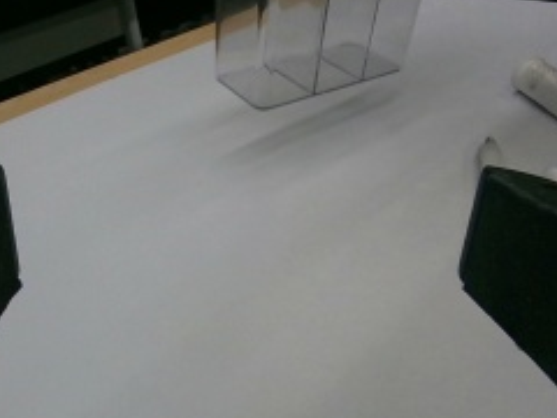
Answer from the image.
Quick one: depth of the spot at (423, 40) in centimeters?
51.2 cm.
What depth would a depth sensor at the camera report for the spot at (530, 402) in centimeters?
20.6 cm.
What's the range from the camera to the spot at (265, 354) in centimeters?
22.3 cm.
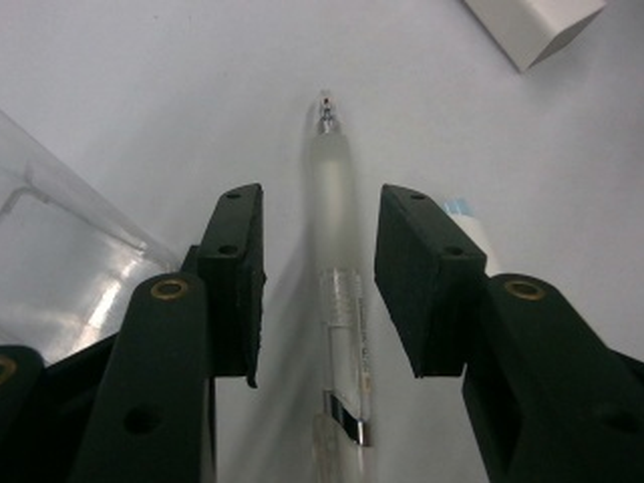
Quick one: depth of the spot at (244, 79) in centimeters?
13.5 cm.
What depth would a depth sensor at the camera report for the spot at (81, 318) in centimeters?
11.5 cm.
What's the range from the camera to the spot at (69, 333) in centimeters?
11.3 cm.
